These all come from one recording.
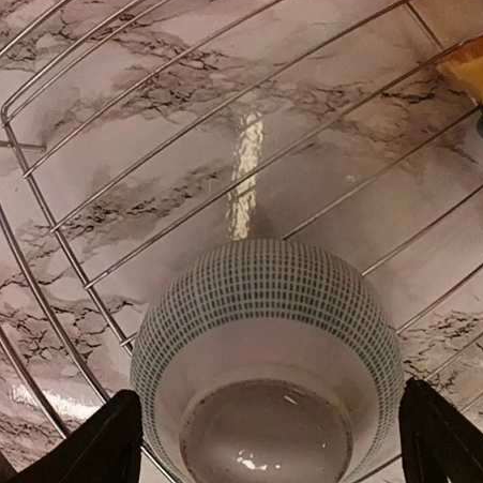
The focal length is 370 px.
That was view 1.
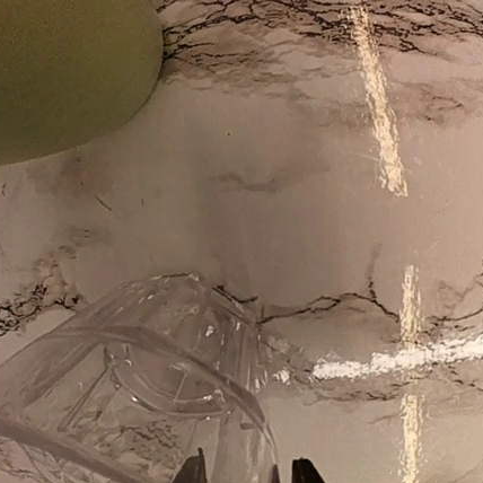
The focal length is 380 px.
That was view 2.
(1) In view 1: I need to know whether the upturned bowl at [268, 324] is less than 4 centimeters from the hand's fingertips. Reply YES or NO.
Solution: YES
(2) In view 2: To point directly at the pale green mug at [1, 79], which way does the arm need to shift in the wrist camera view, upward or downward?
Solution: up
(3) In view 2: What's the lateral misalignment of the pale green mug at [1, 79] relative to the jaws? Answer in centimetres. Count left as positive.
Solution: +5
